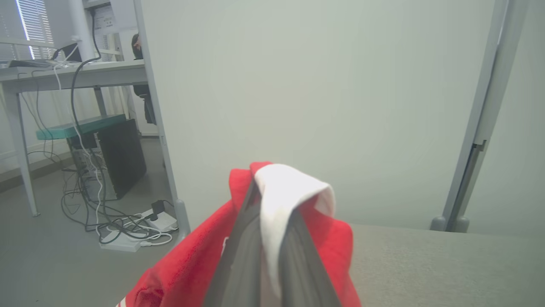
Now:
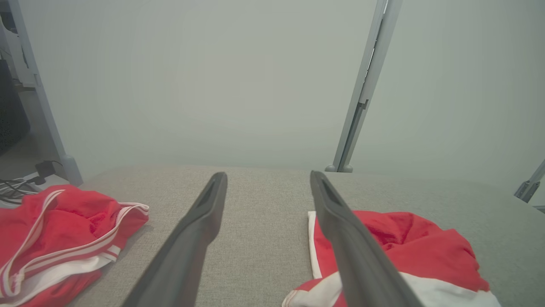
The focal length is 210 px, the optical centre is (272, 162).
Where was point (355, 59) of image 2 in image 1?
[465, 96]
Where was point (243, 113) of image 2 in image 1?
[334, 161]
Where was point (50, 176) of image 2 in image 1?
[161, 213]
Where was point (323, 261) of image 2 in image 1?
out of view
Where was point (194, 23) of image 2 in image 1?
[289, 84]
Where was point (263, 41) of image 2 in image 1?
[356, 91]
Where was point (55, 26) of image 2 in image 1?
[180, 98]
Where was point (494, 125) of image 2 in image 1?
out of view
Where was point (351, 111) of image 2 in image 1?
[464, 153]
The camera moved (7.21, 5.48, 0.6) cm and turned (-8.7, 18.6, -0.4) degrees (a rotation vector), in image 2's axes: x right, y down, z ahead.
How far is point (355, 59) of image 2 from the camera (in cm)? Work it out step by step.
Same point in image 1: (465, 96)
Lens distortion: too large to triangulate
Depth by eye ≈ 65.4 cm
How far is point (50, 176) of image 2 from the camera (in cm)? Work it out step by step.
Same point in image 1: (161, 213)
Lens distortion: too large to triangulate
Depth by eye ≈ 91.5 cm
